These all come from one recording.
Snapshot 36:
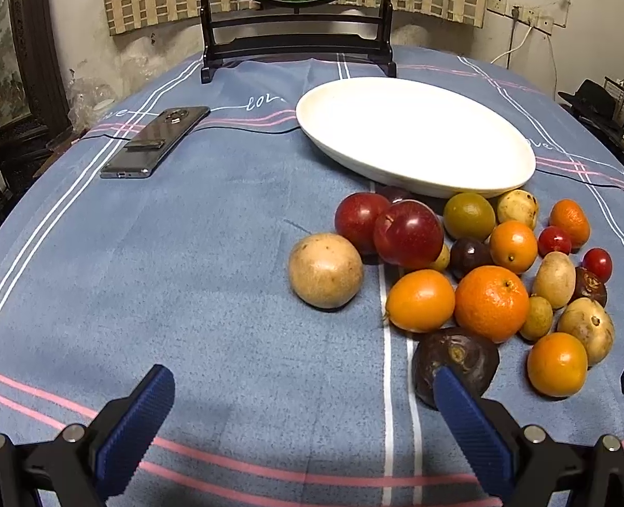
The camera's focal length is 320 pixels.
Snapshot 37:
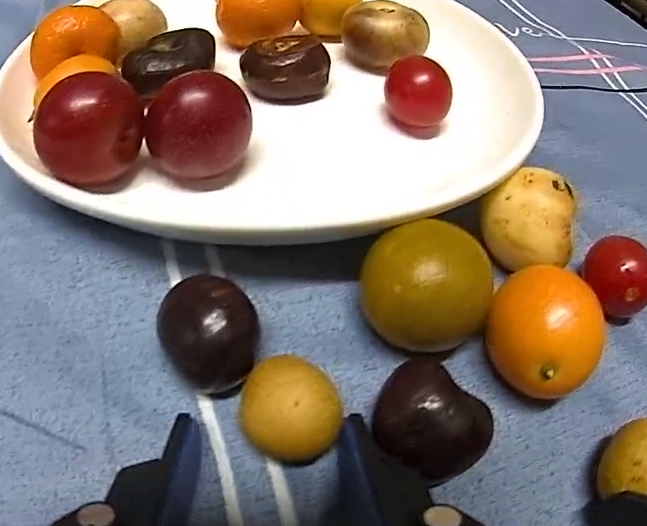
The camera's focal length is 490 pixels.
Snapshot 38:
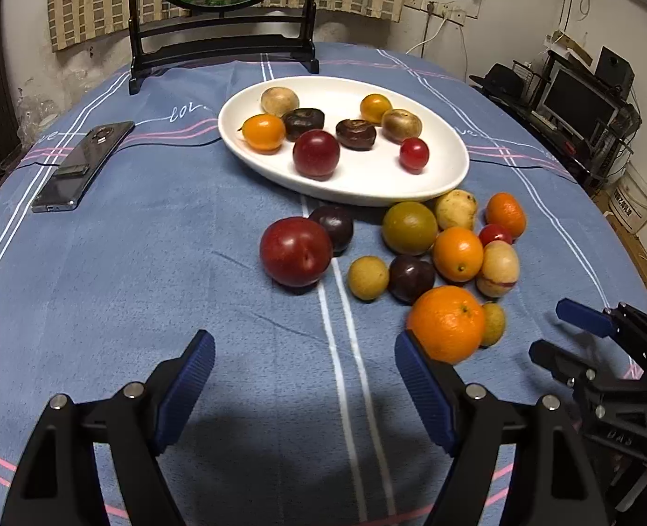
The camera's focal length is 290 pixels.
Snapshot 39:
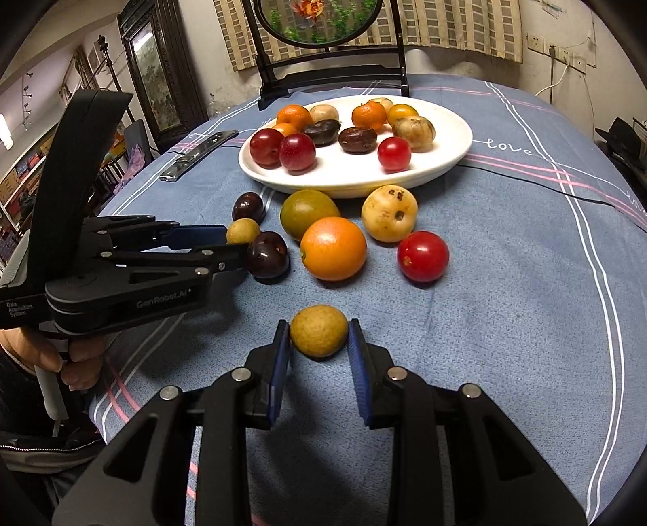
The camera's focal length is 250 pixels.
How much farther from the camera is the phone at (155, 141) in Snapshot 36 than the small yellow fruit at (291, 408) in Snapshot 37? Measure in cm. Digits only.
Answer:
20.9
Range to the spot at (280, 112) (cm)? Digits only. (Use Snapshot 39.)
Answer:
27.6
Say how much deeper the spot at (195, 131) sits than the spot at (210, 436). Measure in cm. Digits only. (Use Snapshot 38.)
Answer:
15.4
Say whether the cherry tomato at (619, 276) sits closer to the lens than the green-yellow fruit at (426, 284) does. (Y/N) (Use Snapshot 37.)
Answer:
N.
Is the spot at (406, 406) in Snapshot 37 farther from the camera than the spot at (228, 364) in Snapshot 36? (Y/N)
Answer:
N.
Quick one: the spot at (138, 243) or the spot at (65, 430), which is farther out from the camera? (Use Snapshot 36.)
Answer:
spot at (138, 243)
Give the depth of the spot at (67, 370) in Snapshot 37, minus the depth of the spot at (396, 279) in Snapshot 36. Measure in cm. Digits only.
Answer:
-7.1
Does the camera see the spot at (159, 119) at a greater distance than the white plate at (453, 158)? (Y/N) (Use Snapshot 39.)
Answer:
Y.
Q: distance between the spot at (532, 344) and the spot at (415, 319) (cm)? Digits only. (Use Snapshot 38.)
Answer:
8.9
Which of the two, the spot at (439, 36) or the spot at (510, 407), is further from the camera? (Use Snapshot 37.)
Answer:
spot at (439, 36)
